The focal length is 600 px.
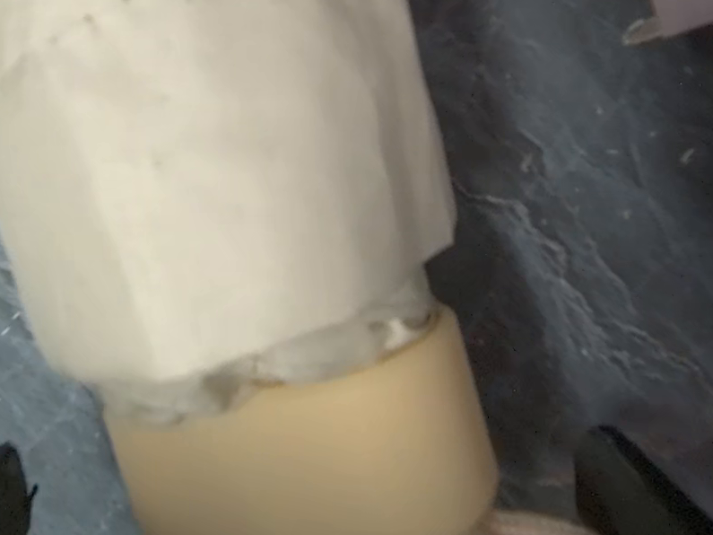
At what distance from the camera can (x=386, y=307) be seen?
2.88 inches

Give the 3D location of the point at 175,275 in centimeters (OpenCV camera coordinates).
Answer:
(-2.0, 0.0, 6.4)

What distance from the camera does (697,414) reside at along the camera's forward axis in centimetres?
11.4

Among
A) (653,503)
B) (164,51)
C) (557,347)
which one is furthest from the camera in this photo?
(557,347)

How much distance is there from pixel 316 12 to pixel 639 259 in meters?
0.07

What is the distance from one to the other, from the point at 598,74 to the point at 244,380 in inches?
2.91

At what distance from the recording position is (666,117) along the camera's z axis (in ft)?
0.34

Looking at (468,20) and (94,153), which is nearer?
(94,153)

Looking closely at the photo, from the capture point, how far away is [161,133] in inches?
2.40

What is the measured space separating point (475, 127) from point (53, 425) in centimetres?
9.7

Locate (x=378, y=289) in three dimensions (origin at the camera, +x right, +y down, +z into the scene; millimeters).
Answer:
(2, 2, 69)

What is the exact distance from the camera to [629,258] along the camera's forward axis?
0.11 m

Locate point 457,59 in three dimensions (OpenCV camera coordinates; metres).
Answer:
(0.017, -0.034, 0.103)

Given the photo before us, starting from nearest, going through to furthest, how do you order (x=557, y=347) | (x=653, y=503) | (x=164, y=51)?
1. (x=164, y=51)
2. (x=653, y=503)
3. (x=557, y=347)

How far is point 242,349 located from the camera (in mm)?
66

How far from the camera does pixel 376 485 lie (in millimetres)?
78

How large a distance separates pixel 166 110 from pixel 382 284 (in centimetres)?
2.9

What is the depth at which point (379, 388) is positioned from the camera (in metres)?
0.07

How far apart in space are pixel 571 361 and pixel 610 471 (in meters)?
0.02

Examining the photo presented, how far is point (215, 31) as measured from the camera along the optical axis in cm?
6.0

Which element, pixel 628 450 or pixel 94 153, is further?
pixel 628 450

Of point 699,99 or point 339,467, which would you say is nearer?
point 339,467

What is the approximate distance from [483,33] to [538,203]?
29mm
